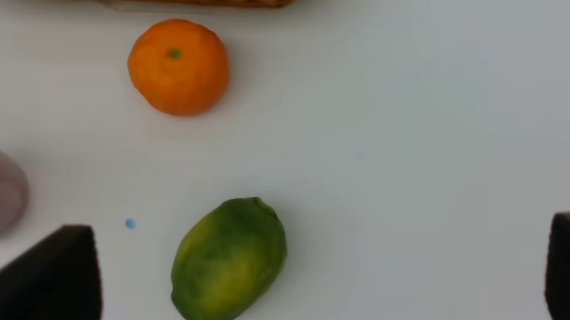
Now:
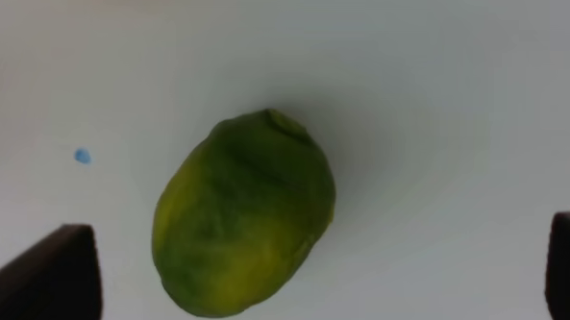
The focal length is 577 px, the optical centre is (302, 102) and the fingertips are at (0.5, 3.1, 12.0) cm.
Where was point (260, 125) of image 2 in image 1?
[250, 202]
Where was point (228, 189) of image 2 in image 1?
[228, 230]
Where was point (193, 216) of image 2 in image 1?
[204, 245]
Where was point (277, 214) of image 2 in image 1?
[253, 248]
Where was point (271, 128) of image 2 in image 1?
[256, 205]
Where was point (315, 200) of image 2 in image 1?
[275, 247]
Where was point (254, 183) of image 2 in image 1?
[243, 229]
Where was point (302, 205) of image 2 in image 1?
[268, 246]
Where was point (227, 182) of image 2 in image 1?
[228, 226]
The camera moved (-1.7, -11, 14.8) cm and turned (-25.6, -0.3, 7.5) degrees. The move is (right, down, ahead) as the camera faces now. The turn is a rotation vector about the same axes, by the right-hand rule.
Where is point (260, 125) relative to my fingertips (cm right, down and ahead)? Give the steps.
Same point in image 1: (250, 202)
Lens distortion: small
Without the rotation = (250, 202) rotated by (25.6, 0.3, -7.5) degrees = (248, -54)
Shift in y = -54 - 125 = -179 px
Pixels from centre = -54 - 102 = -156 px
Depth = (focal length × move down - pixels from centre × move ahead) / shift = (577 × (-11) - (-156) × 14.8) / (-179) = (-6347 - (-2308.8)) / (-179) = -4038.2 / (-179) = 22.6 cm
Right of the camera = (x - centre x) × depth / focal length = (260 - 302) × 22.6 / 577 = -1.6 cm
Down from the camera = (y - centre y) × depth / focal length = (125 - 102) × 22.6 / 577 = 0.9 cm
Offset = (right, down, depth) - fingertips = (-1.6, 0.9, 22.6) - (0.5, 3.1, 12.0) = (-2.1, -2.2, 10.6) cm
Between the fingers? no
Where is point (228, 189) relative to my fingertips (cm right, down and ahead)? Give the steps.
Same point in image 1: (228, 230)
Lens distortion: small
Without the rotation = (228, 230) rotated by (25.6, 0.3, -7.5) degrees = (231, -23)
Shift in y = -23 - 189 = -212 px
Pixels from centre = -23 - 102 = -125 px
Depth = (focal length × move down - pixels from centre × move ahead) / shift = (577 × (-11) - (-125) × 14.8) / (-212) = (-6347 - (-1850)) / (-212) = -4497 / (-212) = 21.2 cm
Right of the camera = (x - centre x) × depth / focal length = (228 - 302) × 21.2 / 577 = -2.7 cm
Down from the camera = (y - centre y) × depth / focal length = (189 - 102) × 21.2 / 577 = 3.2 cm
Offset = (right, down, depth) - fingertips = (-2.7, 3.2, 21.2) - (0.5, 3.1, 12.0) = (-3.2, 0.1, 9.2) cm
Between the fingers? no
